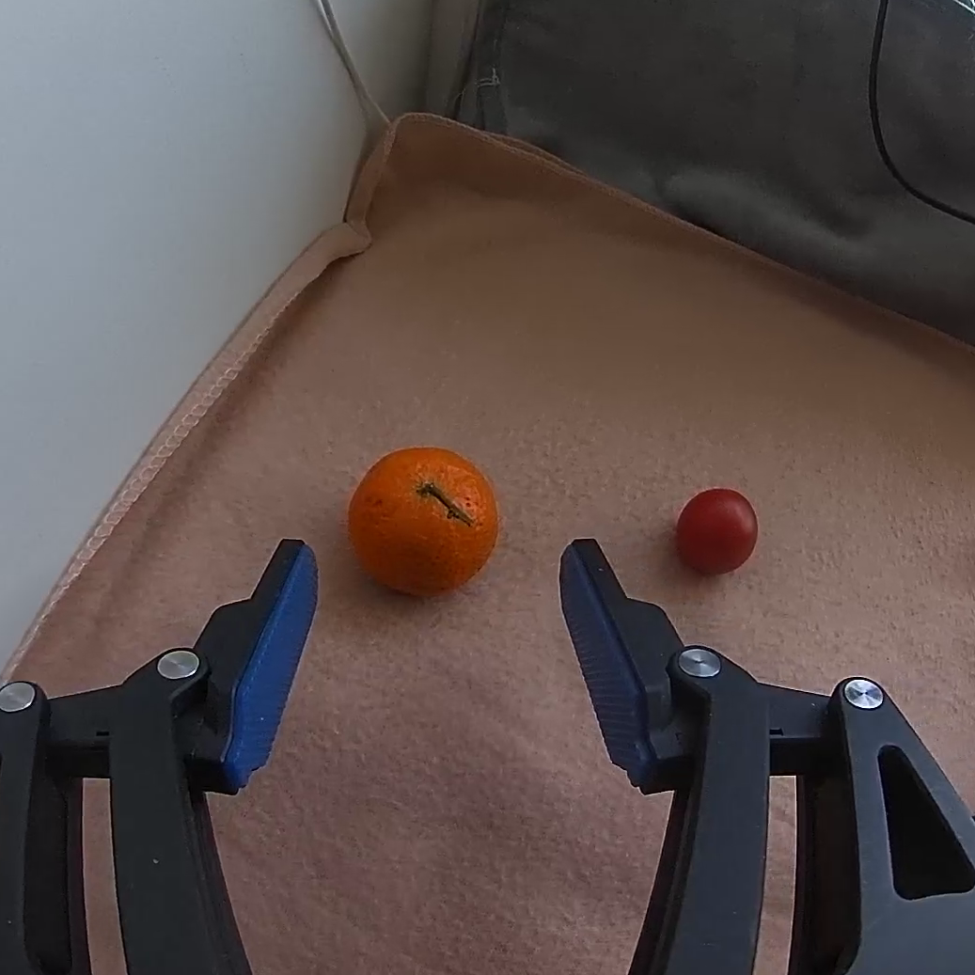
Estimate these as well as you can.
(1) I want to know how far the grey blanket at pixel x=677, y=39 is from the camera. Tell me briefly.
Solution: Around 22.2 cm.
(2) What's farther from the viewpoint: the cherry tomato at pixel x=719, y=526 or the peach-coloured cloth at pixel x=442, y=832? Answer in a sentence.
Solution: It would be the cherry tomato.
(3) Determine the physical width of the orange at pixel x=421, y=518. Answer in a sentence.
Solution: That'd be about 3.5 cm.
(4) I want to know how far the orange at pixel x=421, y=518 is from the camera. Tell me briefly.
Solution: 12.6 cm, roughly.
